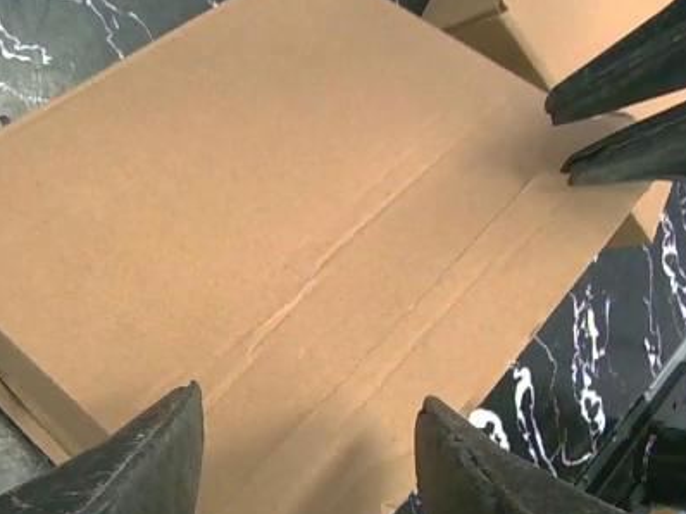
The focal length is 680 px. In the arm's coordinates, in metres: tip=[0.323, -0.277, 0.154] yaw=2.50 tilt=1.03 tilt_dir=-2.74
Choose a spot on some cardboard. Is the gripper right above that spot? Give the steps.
Cardboard: at (304, 209)
Going straight down, the gripper lands at: (254, 397)
Offset right in the picture ≈ 0.031 m
Offset up in the picture ≈ 0.051 m
Picture right, in the arm's axes = (cos(yaw), sin(yaw)) = (cos(2.50), sin(2.50)) = (-0.801, 0.598)
Picture up, in the arm's axes = (-sin(yaw), cos(yaw)) = (-0.598, -0.801)
Move = offset right × picture right + offset up × picture up = 0.031 × (-0.801, 0.598) + 0.051 × (-0.598, -0.801) = (-0.055, -0.022) m
New position = tip + move = (0.323, -0.277) + (-0.055, -0.022) = (0.268, -0.299) m
Distance to move = √((-0.055)² + (-0.022)²) = 0.059 m
Lined up (within 0.02 m)? 0.059 ≥ 0.02, so no
